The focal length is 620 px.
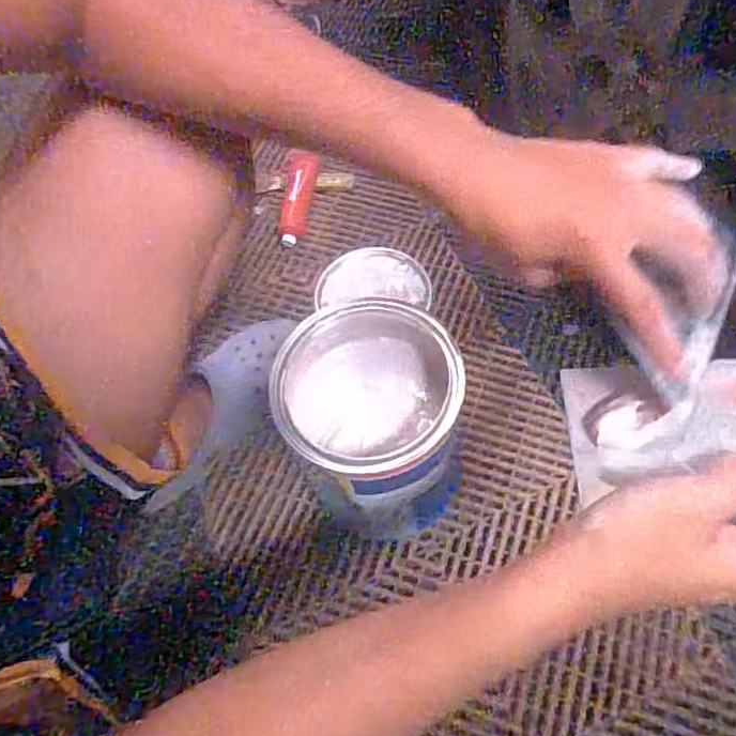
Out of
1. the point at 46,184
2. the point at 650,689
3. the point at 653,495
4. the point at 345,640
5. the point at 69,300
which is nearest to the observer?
the point at 653,495

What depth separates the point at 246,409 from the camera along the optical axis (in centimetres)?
71.3

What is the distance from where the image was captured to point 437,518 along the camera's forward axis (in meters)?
0.670

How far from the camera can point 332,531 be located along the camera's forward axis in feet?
2.231

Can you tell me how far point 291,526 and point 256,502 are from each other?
47 millimetres

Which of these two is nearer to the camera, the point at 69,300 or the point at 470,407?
the point at 69,300

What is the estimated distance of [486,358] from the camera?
0.755 metres

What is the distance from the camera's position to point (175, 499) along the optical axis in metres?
0.694

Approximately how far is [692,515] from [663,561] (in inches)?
0.98

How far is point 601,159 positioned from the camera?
31.8cm

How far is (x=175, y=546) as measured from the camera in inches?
26.65

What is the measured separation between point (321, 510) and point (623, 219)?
0.481 m

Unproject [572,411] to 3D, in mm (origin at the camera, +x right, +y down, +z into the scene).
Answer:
(124, 25, 375)

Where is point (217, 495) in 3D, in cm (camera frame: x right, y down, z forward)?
(-16.0, 13.5, 69.8)

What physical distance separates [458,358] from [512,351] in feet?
0.778

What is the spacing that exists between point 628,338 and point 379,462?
0.777ft

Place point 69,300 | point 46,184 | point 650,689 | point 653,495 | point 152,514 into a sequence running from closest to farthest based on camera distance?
point 653,495
point 46,184
point 69,300
point 650,689
point 152,514

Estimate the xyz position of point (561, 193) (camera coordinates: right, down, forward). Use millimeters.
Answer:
(97, -88, 300)

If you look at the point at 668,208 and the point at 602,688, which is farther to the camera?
the point at 602,688

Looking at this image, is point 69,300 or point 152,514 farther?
point 152,514

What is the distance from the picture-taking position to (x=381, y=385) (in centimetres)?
62.4

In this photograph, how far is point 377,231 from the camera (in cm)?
86.6

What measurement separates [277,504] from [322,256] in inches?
13.48
